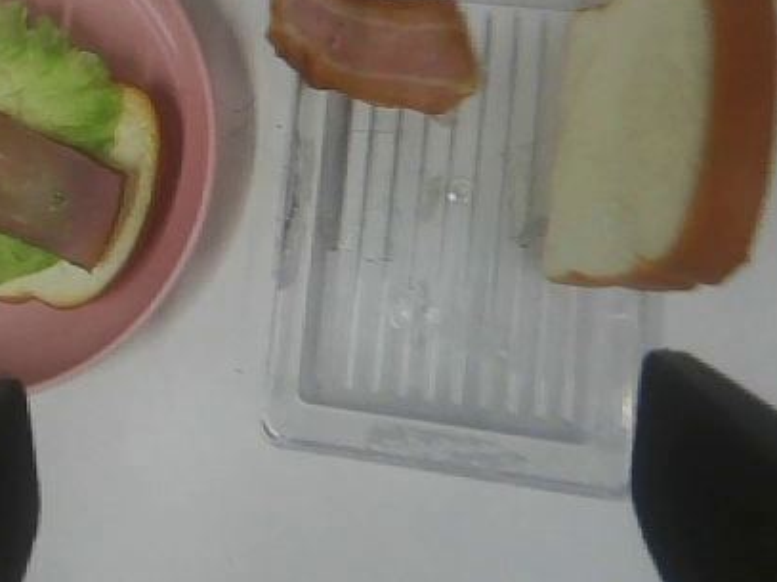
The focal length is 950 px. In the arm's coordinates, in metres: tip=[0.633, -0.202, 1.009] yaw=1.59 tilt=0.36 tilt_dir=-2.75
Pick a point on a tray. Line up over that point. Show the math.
Tray: at (424, 344)
Where the gripper would land: (393, 243)
Error right in the image ≈ 0.013 m
Error up in the image ≈ -0.039 m
Image right, in the arm's axes = (cos(yaw), sin(yaw)) = (cos(1.59), sin(1.59)) = (-0.019, 1.000)
Image up, in the arm's axes = (-sin(yaw), cos(yaw)) = (-1.000, -0.019)
Move = error right × image right + error up × image up = 0.013 × (-0.019, 1.000) + (-0.039) × (-1.000, -0.019) = (0.039, 0.014) m
Goal = tip + move = (0.633, -0.202) + (0.039, 0.014) = (0.672, -0.188) m
Distance to move = √(0.039² + 0.014²) = 0.041 m
Lined up to begin with (within 0.02 m)? 0.041 ≥ 0.02, so no
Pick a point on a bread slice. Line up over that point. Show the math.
Bread slice: at (671, 79)
Where the gripper would land: (393, 243)
Error right in the image ≈ 0.081 m
Error up in the image ≈ 0.058 m
Image right, in the arm's axes = (cos(yaw), sin(yaw)) = (cos(1.59), sin(1.59)) = (-0.019, 1.000)
Image up, in the arm's axes = (-sin(yaw), cos(yaw)) = (-1.000, -0.019)
Move = error right × image right + error up × image up = 0.081 × (-0.019, 1.000) + 0.058 × (-1.000, -0.019) = (-0.060, 0.080) m
Goal = tip + move = (0.633, -0.202) + (-0.060, 0.080) = (0.573, -0.122) m
Distance to move = √((-0.060)² + 0.080²) = 0.100 m
Lined up to begin with (within 0.02 m)? 0.100 ≥ 0.02, so no
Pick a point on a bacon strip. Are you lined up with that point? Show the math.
Bacon strip: at (382, 50)
Where the gripper would land: (393, 243)
Error right in the image ≈ -0.004 m
Error up in the image ≈ 0.080 m
Image right, in the arm's axes = (cos(yaw), sin(yaw)) = (cos(1.59), sin(1.59)) = (-0.019, 1.000)
Image up, in the arm's axes = (-sin(yaw), cos(yaw)) = (-1.000, -0.019)
Move = error right × image right + error up × image up = -0.004 × (-0.019, 1.000) + 0.080 × (-1.000, -0.019) = (-0.080, -0.006) m
Goal = tip + move = (0.633, -0.202) + (-0.080, -0.006) = (0.553, -0.208) m
Distance to move = √((-0.080)² + (-0.006)²) = 0.080 m
Lined up (within 0.02 m)? 0.080 ≥ 0.02, so no
